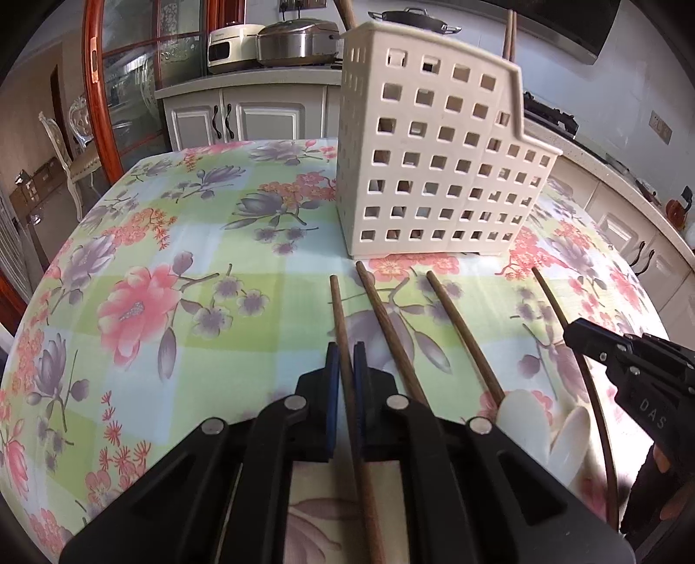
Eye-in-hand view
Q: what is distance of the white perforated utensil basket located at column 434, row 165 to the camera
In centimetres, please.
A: 13.6 centimetres
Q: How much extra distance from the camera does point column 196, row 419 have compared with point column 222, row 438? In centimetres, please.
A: 4.5 centimetres
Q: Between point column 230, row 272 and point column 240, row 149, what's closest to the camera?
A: point column 230, row 272
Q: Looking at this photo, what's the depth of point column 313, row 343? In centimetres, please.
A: 14.2 centimetres
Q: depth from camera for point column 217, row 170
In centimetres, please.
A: 27.4 centimetres
